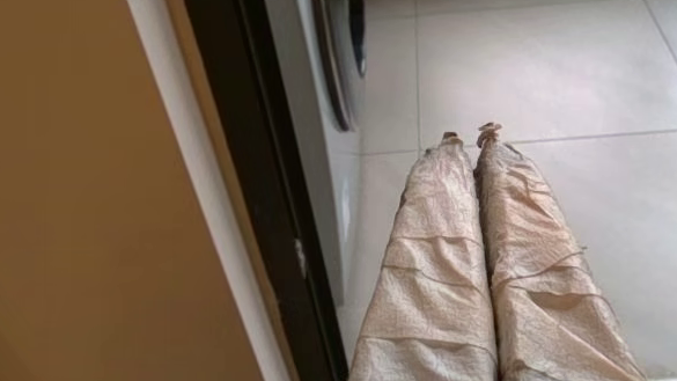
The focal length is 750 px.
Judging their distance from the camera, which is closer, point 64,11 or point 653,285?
point 64,11

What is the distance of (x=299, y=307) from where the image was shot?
680 millimetres

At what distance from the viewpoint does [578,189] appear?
4.147ft

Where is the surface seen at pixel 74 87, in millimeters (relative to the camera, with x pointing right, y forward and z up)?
(-147, 446, 58)

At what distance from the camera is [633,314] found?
1067 millimetres

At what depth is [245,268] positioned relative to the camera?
1.990 feet

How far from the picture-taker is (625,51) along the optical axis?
5.008 feet

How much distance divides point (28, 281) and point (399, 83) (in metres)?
1.11

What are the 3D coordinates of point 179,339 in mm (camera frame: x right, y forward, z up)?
(-117, 583, -114)

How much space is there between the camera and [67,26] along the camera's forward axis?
0.42 m

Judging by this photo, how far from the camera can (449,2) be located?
176.2cm

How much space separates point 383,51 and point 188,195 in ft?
4.02

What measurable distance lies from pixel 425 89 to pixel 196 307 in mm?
1048

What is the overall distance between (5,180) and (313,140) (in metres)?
0.47

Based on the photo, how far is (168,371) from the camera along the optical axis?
60.6 cm

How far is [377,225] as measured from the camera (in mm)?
1295

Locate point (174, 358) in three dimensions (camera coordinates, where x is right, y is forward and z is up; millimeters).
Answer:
(-125, 597, -131)

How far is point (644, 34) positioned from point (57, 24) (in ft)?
4.63

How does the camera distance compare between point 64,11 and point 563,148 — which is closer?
point 64,11

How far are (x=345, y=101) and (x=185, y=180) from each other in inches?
20.76
